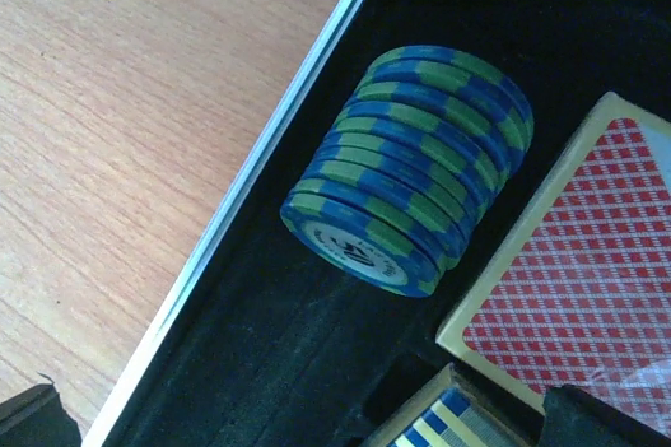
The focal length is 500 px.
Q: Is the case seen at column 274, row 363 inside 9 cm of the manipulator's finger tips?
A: Yes.
